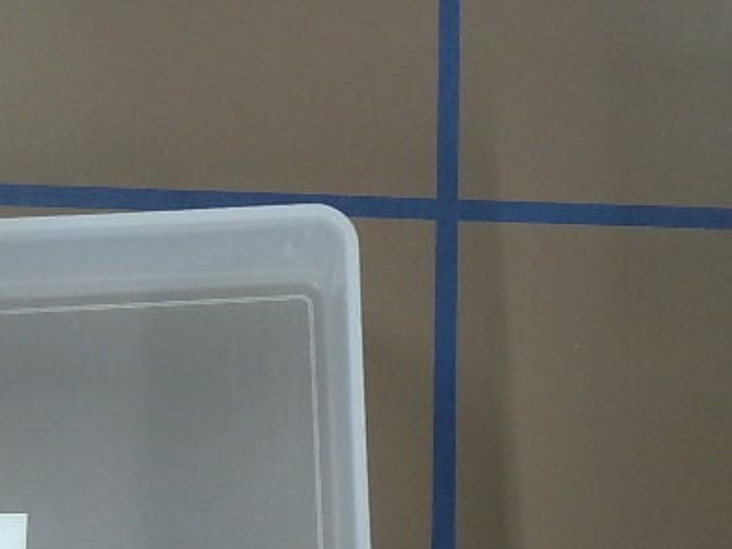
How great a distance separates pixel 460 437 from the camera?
1.276ft

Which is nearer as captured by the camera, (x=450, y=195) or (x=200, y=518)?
(x=200, y=518)

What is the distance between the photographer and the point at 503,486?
0.387 metres

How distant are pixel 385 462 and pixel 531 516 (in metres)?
0.070

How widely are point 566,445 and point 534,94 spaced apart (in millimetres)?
167

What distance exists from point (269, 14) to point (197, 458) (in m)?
0.209

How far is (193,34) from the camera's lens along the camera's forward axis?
41.1 cm

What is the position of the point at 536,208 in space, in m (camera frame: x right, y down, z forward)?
(0.081, -0.031, 0.409)

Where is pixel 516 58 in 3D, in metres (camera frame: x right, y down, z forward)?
(0.073, -0.104, 0.421)

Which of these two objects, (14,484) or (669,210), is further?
(669,210)

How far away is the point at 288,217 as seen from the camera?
0.973 feet

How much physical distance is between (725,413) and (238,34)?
288mm

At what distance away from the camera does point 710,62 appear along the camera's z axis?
1.402ft

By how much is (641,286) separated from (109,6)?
0.282 meters

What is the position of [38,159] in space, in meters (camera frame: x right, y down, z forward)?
(-0.148, -0.052, 0.397)

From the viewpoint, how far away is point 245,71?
0.410m

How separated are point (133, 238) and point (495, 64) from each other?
0.657 feet

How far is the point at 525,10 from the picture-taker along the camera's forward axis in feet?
1.395

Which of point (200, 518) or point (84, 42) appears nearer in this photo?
point (200, 518)

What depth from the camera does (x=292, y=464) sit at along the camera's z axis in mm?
382

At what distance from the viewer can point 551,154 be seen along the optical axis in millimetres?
414
